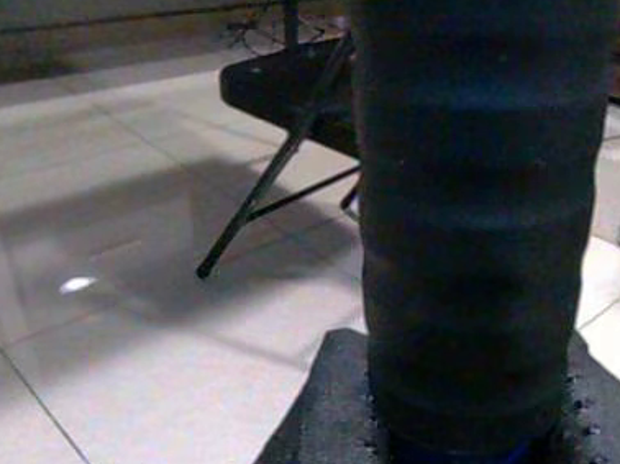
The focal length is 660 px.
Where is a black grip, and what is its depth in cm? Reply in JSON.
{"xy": [453, 328], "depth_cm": 6.2}
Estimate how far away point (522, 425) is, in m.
0.07
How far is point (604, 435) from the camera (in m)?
0.07
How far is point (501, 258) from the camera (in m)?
0.06
